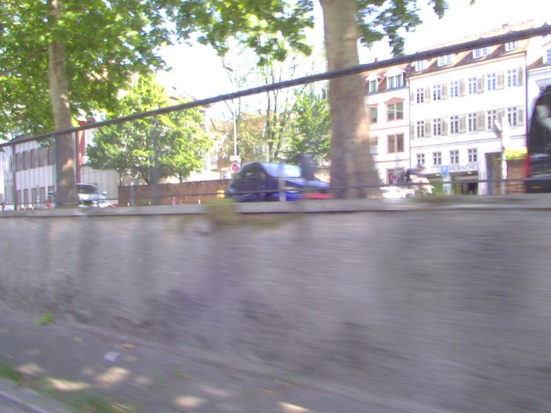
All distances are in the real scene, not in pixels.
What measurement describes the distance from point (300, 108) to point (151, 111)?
1912mm

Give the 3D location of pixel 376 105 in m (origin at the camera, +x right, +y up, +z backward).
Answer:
(0.75, 0.72, -3.05)

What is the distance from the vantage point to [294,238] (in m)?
3.37

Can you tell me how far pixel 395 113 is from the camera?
303 cm

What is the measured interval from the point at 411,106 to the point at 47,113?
24.9m

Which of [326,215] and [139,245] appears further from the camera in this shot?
[139,245]

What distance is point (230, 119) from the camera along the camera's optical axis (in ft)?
12.9

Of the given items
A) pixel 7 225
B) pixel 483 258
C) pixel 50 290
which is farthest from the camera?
pixel 7 225

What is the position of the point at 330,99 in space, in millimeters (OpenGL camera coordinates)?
(445, 820, -3316)

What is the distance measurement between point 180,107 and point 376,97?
2143 mm

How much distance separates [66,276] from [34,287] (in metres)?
0.76

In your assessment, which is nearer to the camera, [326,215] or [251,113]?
[326,215]

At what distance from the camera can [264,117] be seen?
3702mm

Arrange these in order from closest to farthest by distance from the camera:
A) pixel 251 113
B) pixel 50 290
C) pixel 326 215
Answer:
1. pixel 326 215
2. pixel 251 113
3. pixel 50 290

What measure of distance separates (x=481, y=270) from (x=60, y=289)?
193 inches

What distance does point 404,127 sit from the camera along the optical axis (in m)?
44.4

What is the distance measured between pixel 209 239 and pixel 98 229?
5.75 ft

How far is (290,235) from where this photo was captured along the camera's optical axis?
3.39 meters

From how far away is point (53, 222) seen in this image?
5.49 meters

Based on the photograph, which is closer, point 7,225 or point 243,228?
point 243,228

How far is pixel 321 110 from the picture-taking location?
3468 mm

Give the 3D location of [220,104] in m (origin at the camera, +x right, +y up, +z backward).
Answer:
(-0.52, 0.94, -4.03)

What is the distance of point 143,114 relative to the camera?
15.4 ft
